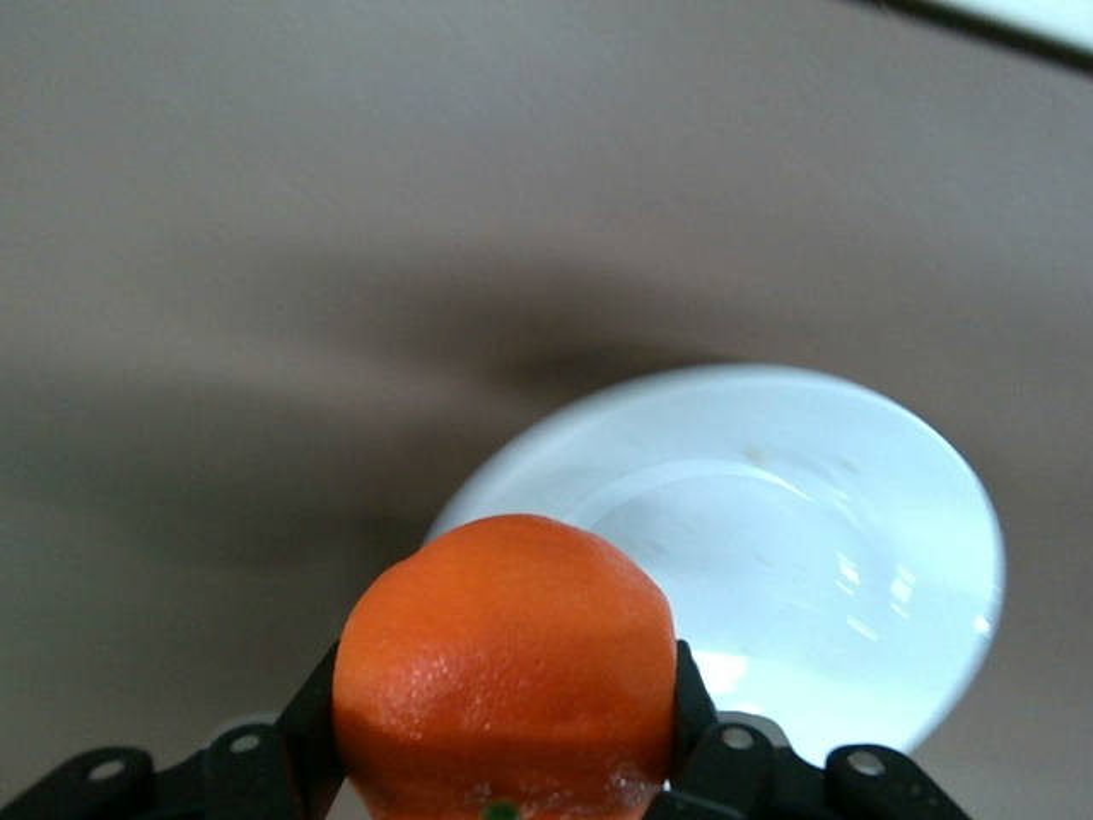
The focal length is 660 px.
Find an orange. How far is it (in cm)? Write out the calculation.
Position in the image: (506, 665)
Opposite edges: (335, 667), (673, 667)
Size in pixels = 673 - 335 = 338 px
Real size: about 6.7 cm
Distance = focal length * real size / size in pixels = 660 * 6.7 / 338 = 13.1 cm
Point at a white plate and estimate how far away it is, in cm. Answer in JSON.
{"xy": [817, 538], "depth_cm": 27.0}
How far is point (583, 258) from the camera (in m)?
0.22
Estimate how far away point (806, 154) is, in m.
0.21
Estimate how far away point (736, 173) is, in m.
0.21
